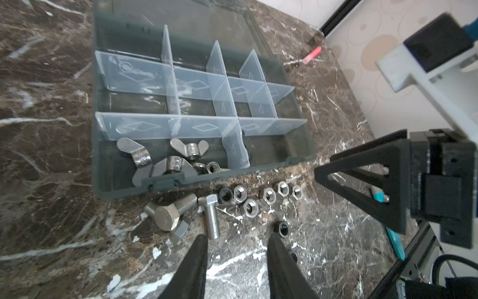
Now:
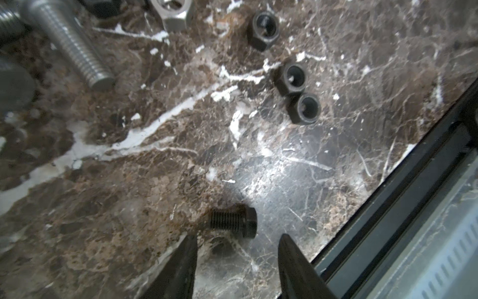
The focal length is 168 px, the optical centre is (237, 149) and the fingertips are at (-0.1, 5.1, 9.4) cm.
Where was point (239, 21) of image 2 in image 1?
[271, 219]
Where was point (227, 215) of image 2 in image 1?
out of view
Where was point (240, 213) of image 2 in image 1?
out of view
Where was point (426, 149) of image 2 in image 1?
out of view
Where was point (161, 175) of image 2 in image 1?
[219, 297]
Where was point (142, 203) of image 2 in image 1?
out of view
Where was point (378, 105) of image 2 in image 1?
[329, 285]
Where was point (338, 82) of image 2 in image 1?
[310, 264]
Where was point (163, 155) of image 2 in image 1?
[223, 285]
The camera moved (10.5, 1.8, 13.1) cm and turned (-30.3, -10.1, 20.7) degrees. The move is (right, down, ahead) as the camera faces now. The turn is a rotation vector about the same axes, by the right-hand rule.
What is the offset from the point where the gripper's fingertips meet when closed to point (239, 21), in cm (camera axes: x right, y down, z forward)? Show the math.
Same point in image 1: (271, 219)
Lens distortion: small, but non-square pixels can throw off triangulation
Estimated depth ~ 12.3 cm
Right of the camera ~ 0.2 cm
Down from the camera ~ -8.7 cm
Offset = (right, down, depth) - fingertips = (0.2, -8.7, 12.3) - (-0.1, 5.1, 9.4) = (0.3, -13.8, 2.9) cm
Between the fingers? no
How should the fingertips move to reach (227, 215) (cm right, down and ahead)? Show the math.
Same point in image 1: out of view, so can't triangulate
Estimated depth ~ 11.1 cm
Right of the camera ~ -0.7 cm
Down from the camera ~ 4.1 cm
Offset = (right, down, depth) - fingertips = (-0.7, 4.1, 11.1) - (-0.1, 5.1, 9.4) = (-0.6, -1.0, 1.7) cm
Between the fingers? no
